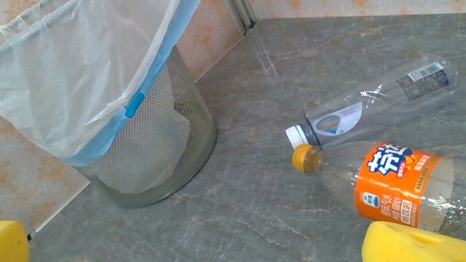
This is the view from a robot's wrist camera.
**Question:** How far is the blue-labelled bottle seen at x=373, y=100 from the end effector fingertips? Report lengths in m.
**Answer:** 0.334 metres

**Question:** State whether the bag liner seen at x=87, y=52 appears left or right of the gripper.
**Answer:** left

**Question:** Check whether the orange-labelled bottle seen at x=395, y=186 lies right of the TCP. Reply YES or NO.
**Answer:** YES

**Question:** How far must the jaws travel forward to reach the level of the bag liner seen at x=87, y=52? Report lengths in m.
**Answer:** 0.261 metres

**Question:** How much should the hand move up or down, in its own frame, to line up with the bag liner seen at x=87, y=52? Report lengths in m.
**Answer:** down 0.024 metres

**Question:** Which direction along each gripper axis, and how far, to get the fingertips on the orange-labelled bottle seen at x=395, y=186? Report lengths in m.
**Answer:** right 0.155 metres, down 0.095 metres and forward 0.140 metres

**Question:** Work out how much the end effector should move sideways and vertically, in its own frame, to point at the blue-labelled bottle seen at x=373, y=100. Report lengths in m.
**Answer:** right 0.192 metres and down 0.077 metres

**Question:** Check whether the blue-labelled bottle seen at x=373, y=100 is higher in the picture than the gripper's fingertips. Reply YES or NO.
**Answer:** YES

